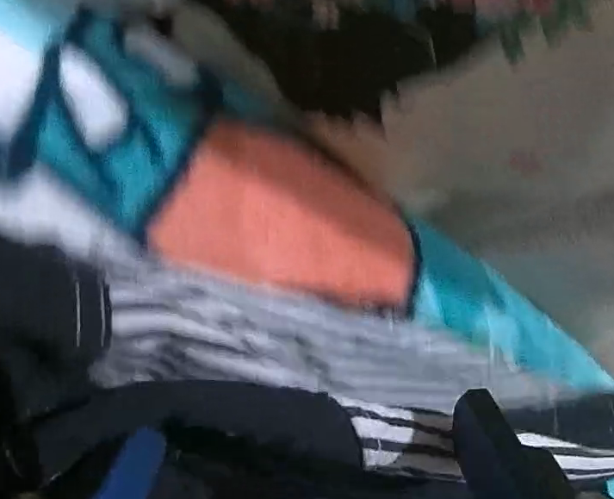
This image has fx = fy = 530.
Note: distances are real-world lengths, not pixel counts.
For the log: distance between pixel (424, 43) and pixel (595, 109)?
About 6.5 cm apart.
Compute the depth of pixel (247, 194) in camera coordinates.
It's 20.3 cm away.
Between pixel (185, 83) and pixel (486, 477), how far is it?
My estimate is 17.8 cm.
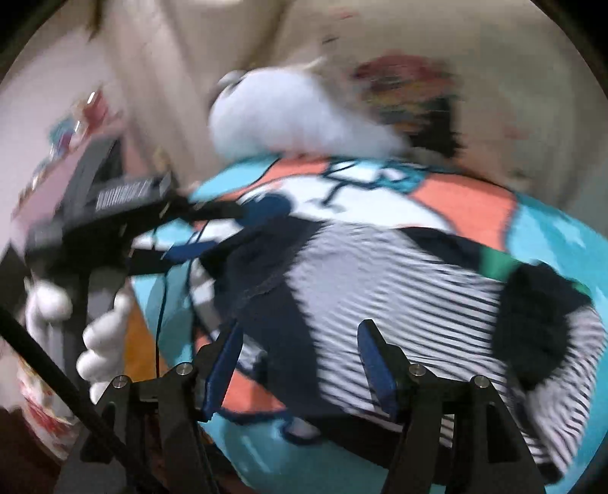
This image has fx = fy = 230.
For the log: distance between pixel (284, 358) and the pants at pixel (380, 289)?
About 7.8 cm apart.
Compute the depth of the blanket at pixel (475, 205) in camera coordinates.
It's 20.2 cm away.
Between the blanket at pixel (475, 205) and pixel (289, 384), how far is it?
My estimate is 25.5 cm.
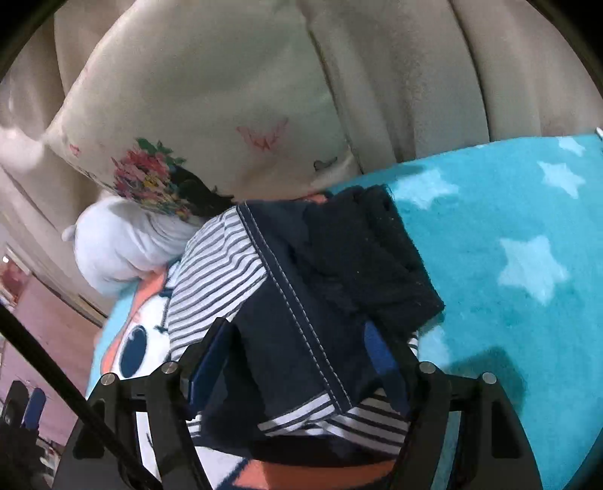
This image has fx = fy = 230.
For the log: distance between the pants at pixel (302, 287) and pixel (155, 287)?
About 33.2 cm apart.
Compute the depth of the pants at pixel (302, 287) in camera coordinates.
It's 11.8 cm away.
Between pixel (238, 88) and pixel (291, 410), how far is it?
My estimate is 20.1 cm.
